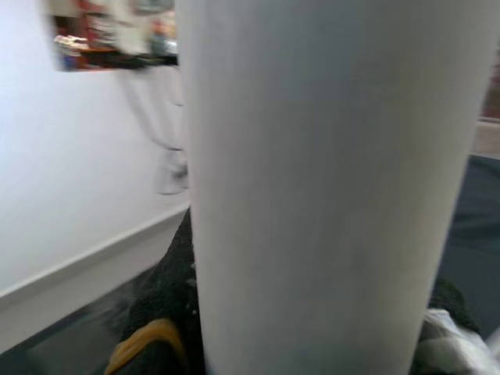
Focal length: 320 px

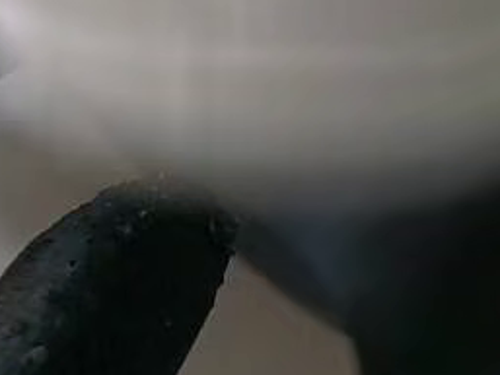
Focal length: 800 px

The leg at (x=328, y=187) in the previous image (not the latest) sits 4.7 cm from the camera.
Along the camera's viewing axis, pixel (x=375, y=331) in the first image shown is 5.9 cm out.
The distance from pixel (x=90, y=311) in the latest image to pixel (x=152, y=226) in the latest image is 1.5 cm.
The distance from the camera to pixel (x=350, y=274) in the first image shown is 5.3 cm.
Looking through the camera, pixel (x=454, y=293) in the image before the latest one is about 7.3 cm away.
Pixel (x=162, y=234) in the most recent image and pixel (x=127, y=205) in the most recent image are 0.5 cm apart.
